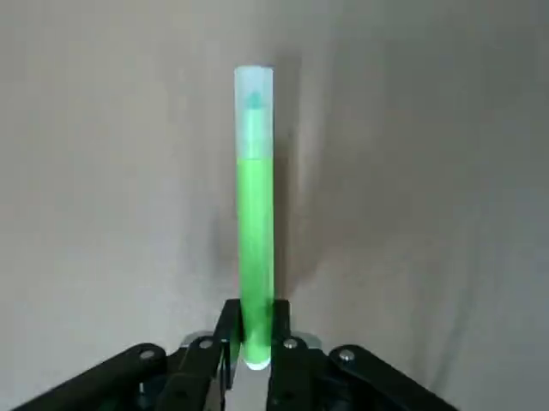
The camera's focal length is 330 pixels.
Prompt: The green pen: how long? Give it in m. Leave out the unit.
Response: 0.127

Prompt: Do you know how wide the green pen is? Give it in m. Leave out the unit.
Response: 0.015

Prompt: What distance separates the green pen from the camera? Give it in m. Leave out the unit.
Response: 0.134

